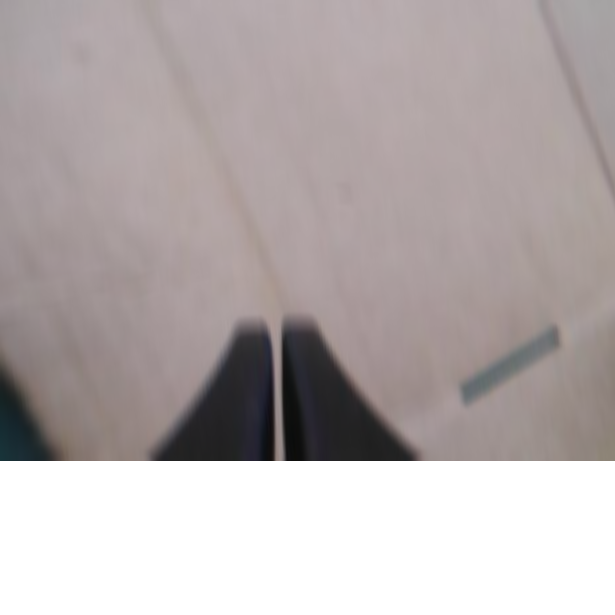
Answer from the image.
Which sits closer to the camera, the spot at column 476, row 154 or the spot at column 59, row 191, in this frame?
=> spot at column 59, row 191
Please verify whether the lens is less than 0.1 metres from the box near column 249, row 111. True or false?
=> False
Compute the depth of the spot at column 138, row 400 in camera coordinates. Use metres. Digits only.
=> 0.221
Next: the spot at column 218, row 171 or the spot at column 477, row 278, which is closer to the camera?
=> spot at column 218, row 171
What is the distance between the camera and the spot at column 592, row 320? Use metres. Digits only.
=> 0.316
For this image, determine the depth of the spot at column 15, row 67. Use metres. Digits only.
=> 0.208
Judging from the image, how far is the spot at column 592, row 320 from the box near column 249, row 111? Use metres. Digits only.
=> 0.188
